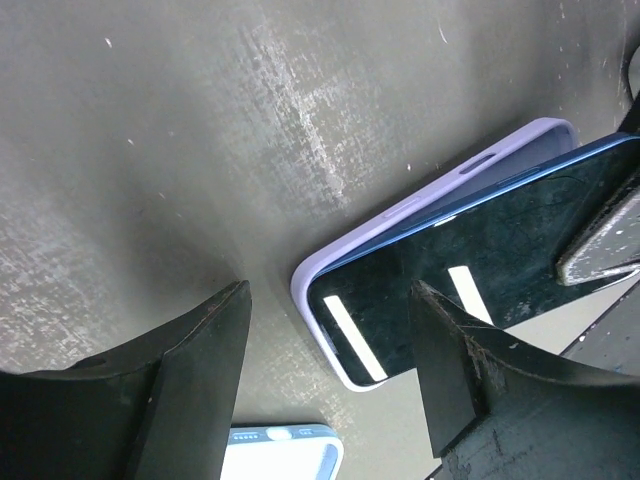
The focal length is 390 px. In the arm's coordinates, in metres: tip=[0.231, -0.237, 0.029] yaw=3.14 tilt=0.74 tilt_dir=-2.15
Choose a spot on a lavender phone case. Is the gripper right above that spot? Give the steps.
Lavender phone case: at (554, 134)
Where the gripper would land: (322, 286)
Error right in the image ≈ 0.117 m
Error up in the image ≈ 0.056 m
Image right, in the arm's axes = (cos(yaw), sin(yaw)) = (cos(3.14), sin(3.14)) = (-1.000, 0.002)
Image up, in the arm's axes = (-sin(yaw), cos(yaw)) = (-0.002, -1.000)
Move = error right × image right + error up × image up = 0.117 × (-1.000, 0.002) + 0.056 × (-0.002, -1.000) = (-0.117, -0.056) m
New position = tip + move = (0.231, -0.237) + (-0.117, -0.056) = (0.114, -0.293) m
Length of the move = √((-0.117)² + (-0.056)²) = 0.130 m
Lined up (within 0.02 m)? 0.130 ≥ 0.02, so no
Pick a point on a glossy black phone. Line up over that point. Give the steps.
Glossy black phone: at (490, 254)
Where the gripper would land: (322, 286)
Error right in the image ≈ 0.067 m
Error up in the image ≈ 0.009 m
Image right, in the arm's axes = (cos(yaw), sin(yaw)) = (cos(3.14), sin(3.14)) = (-1.000, 0.002)
Image up, in the arm's axes = (-sin(yaw), cos(yaw)) = (-0.002, -1.000)
Move = error right × image right + error up × image up = 0.067 × (-1.000, 0.002) + 0.009 × (-0.002, -1.000) = (-0.067, -0.009) m
New position = tip + move = (0.231, -0.237) + (-0.067, -0.009) = (0.164, -0.246) m
Length of the move = √((-0.067)² + (-0.009)²) = 0.068 m
Already lined up (within 0.02 m)? 0.068 ≥ 0.02, so no
